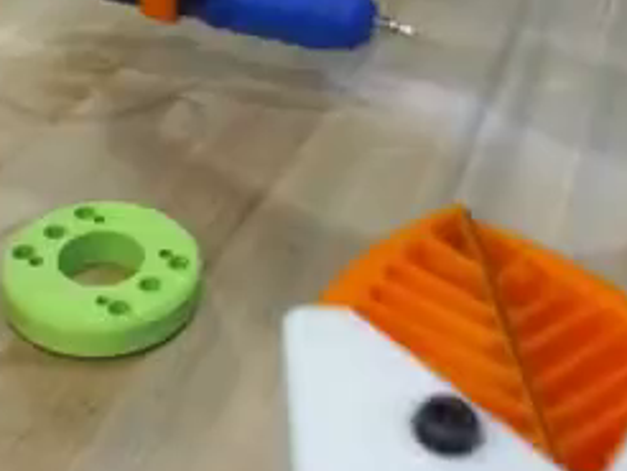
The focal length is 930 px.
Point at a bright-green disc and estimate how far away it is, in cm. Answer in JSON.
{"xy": [103, 263], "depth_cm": 42.8}
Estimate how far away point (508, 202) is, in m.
0.492
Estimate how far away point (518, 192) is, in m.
0.499
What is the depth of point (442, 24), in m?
0.670
